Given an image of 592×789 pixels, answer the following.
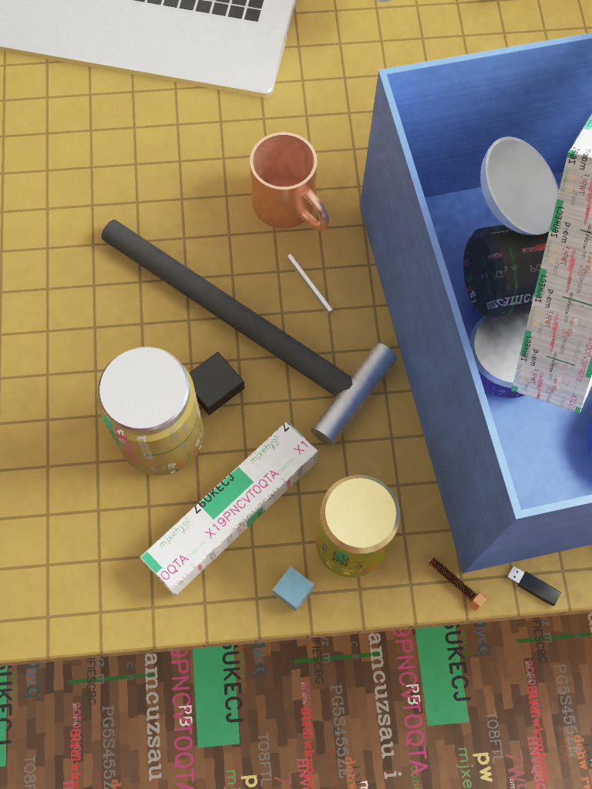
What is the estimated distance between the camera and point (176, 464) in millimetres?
904

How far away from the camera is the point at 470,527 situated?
834 mm

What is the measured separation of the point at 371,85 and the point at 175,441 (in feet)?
1.623

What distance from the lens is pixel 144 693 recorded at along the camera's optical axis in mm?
1605

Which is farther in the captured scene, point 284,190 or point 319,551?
point 284,190

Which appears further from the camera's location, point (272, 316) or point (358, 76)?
point (358, 76)

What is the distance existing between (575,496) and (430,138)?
37.0 centimetres

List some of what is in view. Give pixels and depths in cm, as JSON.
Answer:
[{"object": "jar", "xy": [151, 410], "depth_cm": 81.3}, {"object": "bolt", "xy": [459, 585], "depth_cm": 88.5}]

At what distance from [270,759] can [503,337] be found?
934mm

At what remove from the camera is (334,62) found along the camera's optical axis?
1.101m

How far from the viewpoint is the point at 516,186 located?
0.914m

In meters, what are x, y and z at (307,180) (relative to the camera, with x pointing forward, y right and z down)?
(0.958, 0.011, -0.211)

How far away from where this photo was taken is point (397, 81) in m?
0.841

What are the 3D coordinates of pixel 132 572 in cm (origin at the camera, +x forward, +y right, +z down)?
(89.7, -15.1, 16.5)

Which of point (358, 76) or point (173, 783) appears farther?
point (173, 783)

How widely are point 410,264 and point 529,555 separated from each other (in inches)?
11.31

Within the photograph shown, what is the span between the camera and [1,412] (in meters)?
0.950

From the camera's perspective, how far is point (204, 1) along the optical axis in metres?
1.112
